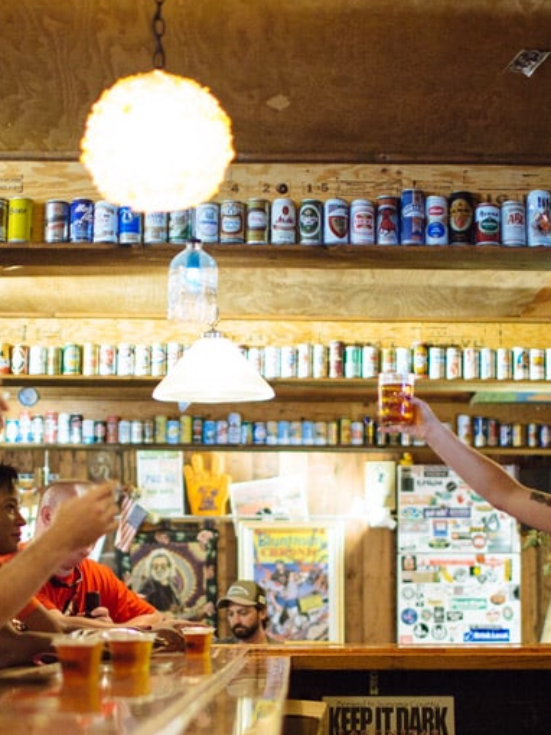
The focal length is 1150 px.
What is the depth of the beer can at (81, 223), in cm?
467.2
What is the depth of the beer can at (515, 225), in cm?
470.3
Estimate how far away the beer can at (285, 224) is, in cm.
470.3
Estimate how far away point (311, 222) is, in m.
4.707
